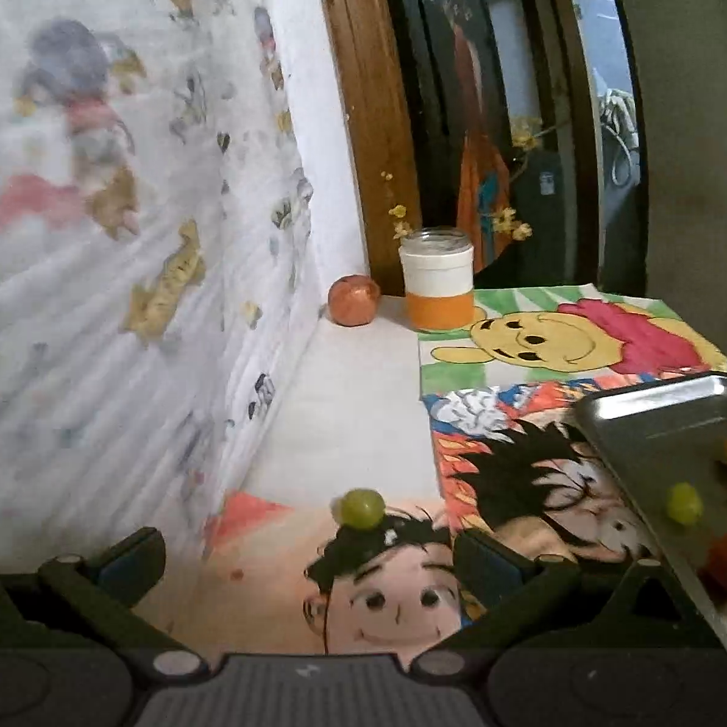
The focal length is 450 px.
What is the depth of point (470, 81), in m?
0.793
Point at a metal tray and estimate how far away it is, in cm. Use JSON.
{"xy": [658, 436], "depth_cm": 27.2}
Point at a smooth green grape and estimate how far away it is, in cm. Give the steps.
Position in the image: (360, 507)
Endpoints: (339, 509), (384, 509)
Span in pixels = 384 - 339 = 45 px
True span ≈ 2.7 cm
Depth = focal length × true span / span in pixels = 450 × 2.7 / 45 = 27.0 cm
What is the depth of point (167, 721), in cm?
4.3
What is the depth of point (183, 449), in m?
0.184
